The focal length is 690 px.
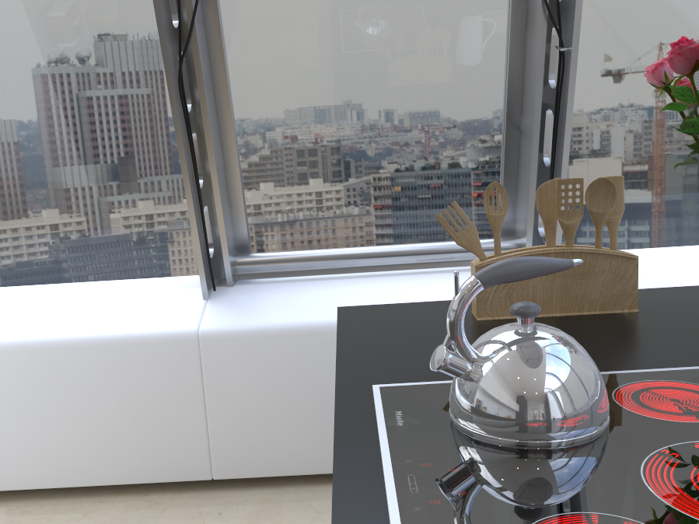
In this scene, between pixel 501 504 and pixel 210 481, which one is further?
pixel 210 481

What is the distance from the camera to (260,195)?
282 centimetres

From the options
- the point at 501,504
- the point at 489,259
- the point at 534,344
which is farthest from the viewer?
the point at 489,259

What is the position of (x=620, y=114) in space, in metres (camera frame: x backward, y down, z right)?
(-2.71, -0.57, 1.06)

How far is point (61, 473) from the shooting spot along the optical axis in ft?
8.41

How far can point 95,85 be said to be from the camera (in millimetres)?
2611

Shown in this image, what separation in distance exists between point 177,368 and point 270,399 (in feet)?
1.17

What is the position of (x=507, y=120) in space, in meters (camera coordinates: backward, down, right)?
(-2.69, -0.55, 0.61)

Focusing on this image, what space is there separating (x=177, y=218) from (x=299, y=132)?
2.06 feet

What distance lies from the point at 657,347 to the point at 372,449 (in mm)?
650

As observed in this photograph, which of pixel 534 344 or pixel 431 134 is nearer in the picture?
pixel 534 344

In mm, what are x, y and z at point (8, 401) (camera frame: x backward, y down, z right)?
(-2515, 515, -1258)

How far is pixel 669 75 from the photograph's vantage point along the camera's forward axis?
137cm

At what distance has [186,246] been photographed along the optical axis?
291 cm

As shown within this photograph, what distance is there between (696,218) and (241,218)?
74.6 inches

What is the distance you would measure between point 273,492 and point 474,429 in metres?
1.81

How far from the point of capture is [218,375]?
98.6 inches

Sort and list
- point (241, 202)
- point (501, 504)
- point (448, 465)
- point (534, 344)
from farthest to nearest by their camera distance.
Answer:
point (241, 202), point (534, 344), point (448, 465), point (501, 504)

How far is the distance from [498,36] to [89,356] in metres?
1.91

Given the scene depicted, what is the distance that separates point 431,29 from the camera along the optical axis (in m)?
2.56

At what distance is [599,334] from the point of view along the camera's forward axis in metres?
1.37

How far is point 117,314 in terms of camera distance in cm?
261
